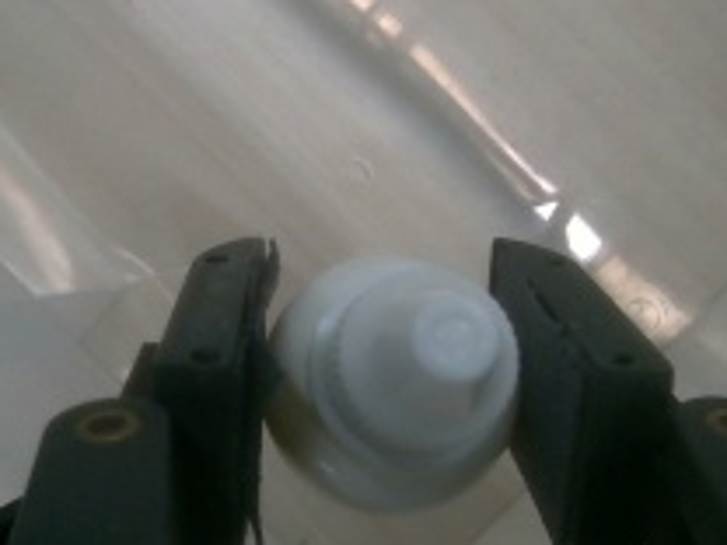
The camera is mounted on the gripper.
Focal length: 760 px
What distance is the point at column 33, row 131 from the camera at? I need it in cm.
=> 16
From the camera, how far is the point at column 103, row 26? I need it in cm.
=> 16
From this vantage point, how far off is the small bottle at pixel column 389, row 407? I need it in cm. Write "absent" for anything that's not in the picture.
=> 8
